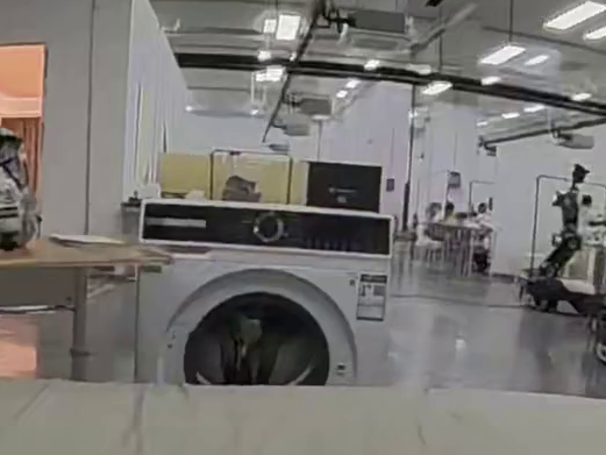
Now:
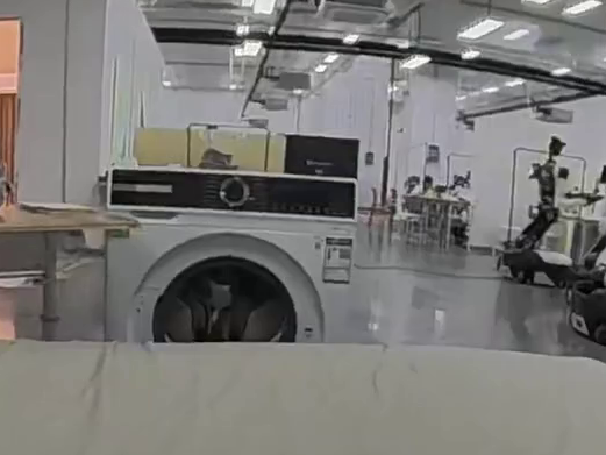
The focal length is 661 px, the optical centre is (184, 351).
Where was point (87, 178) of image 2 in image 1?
[111, 204]
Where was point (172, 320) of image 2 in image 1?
[202, 355]
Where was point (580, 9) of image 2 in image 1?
[602, 35]
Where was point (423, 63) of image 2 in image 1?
[445, 89]
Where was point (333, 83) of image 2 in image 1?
[354, 109]
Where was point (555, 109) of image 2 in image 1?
[576, 135]
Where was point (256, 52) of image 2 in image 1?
[278, 78]
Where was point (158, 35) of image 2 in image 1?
[180, 60]
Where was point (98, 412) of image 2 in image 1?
out of view
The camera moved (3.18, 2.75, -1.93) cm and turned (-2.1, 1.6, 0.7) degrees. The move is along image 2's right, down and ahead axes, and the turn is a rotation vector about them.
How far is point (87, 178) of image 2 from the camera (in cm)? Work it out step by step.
Same point in image 1: (111, 204)
Lens distortion: small
With the camera's turn undone = (111, 204) rotated by (2.1, -1.6, -0.7) degrees = (90, 179)
Parallax in x = 90 - 87 = 3 px, too small to triangulate
Estimated depth ≈ 637.1 cm
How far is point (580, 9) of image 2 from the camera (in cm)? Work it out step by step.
Same point in image 1: (602, 35)
Lens distortion: too large to triangulate
Estimated depth ≈ 653.7 cm
